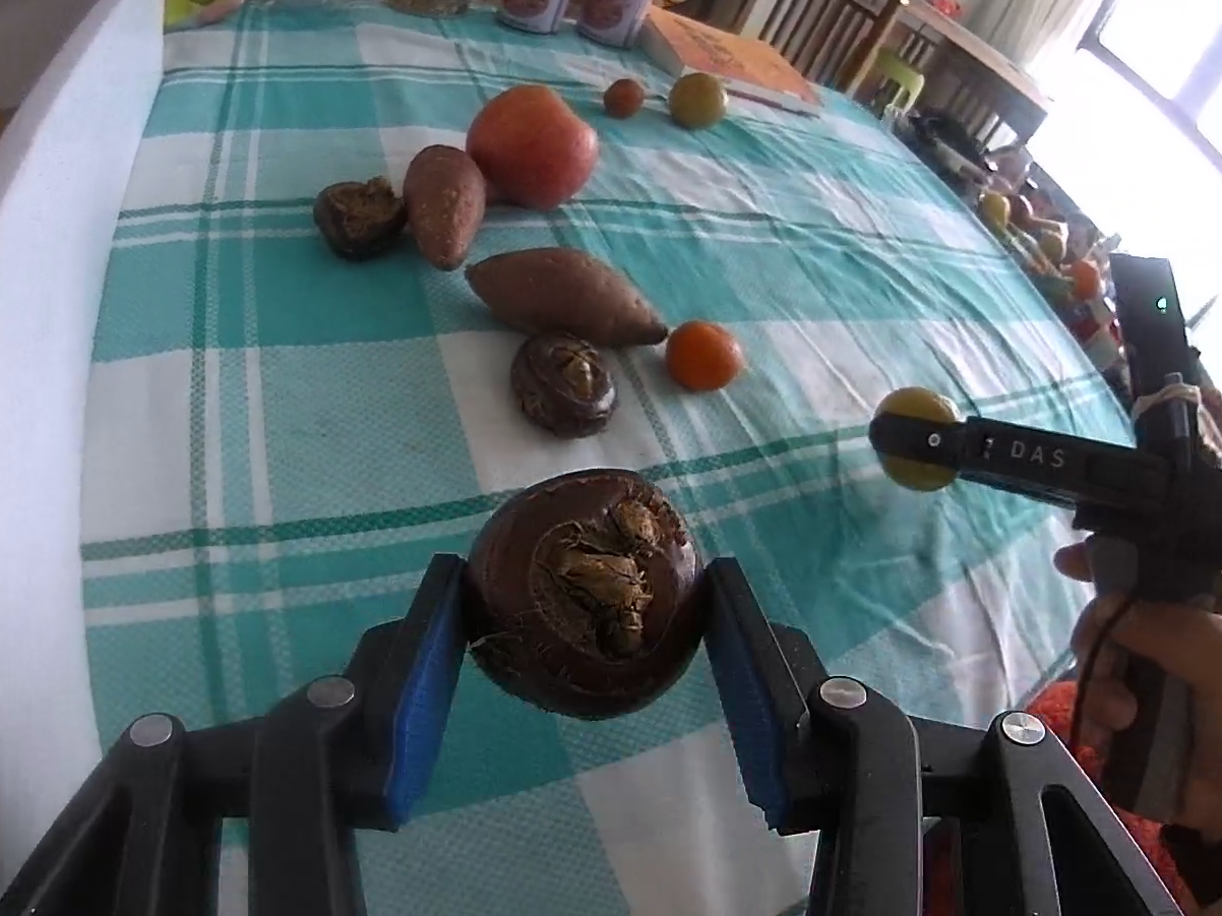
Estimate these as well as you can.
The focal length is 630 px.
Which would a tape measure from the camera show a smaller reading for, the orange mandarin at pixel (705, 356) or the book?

The orange mandarin.

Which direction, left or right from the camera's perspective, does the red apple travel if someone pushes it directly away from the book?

Left.

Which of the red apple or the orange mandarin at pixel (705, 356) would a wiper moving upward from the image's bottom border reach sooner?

The orange mandarin.

